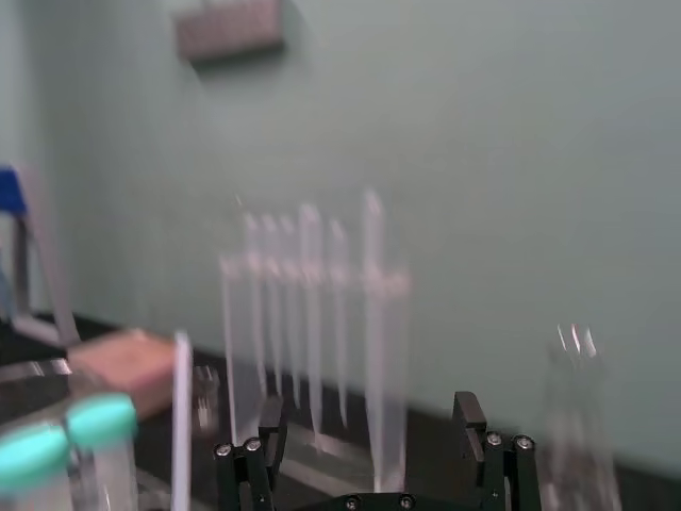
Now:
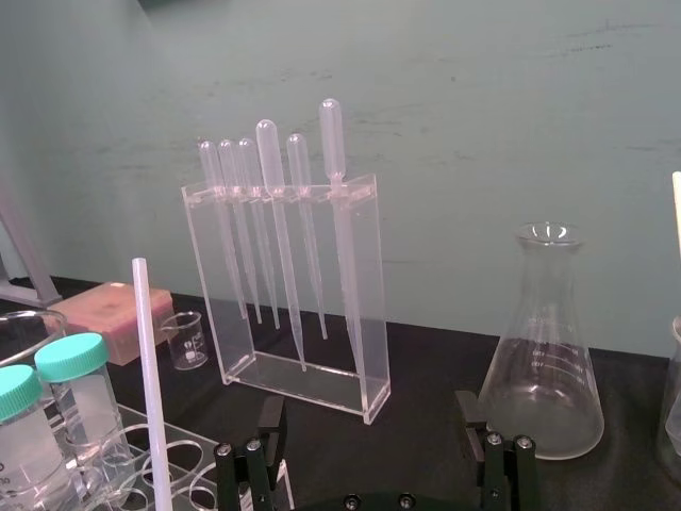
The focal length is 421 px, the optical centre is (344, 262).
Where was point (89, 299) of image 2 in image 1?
[112, 350]
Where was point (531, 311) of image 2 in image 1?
[554, 420]
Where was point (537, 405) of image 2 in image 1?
out of view
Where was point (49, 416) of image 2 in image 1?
[70, 483]
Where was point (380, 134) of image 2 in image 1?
[406, 211]
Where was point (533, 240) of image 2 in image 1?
[562, 352]
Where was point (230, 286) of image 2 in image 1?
[253, 357]
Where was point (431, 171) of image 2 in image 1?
[453, 251]
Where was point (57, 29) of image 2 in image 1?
[118, 88]
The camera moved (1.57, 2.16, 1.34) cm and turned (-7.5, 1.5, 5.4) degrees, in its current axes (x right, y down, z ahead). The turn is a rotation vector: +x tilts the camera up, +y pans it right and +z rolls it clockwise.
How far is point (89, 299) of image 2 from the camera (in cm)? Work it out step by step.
Same point in image 1: (112, 350)
Lens distortion: small
With the camera's turn undone = (112, 350) rotated by (7.5, -1.5, -5.4) degrees = (109, 316)
Parallax in x = 109 − 89 = 20 px
Pixels from centre = 109 − 344 = -235 px
Depth = (focal length × move right − pixels from centre × move ahead) ÷ parallax = (421 × 1.57 − (-235) × 1.34) ÷ 20 = (660.97 − (-314.9)) ÷ 20 = 975.87 ÷ 20 = 48.8 cm
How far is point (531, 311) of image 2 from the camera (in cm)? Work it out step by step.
Same point in image 1: (554, 420)
Lens distortion: small
With the camera's turn undone = (554, 420) rotated by (7.5, -1.5, -5.4) degrees = (544, 340)
Parallax in y = 340 − 311 = 29 px
Pixels from centre = 340 − 262 = 78 px
Depth = (focal length × move down − pixels from centre × move ahead) ÷ parallax = (421 × 2.16 − 78 × 1.34) ÷ 29 = (909.36 − 104.52) ÷ 29 = 804.84 ÷ 29 = 27.8 cm
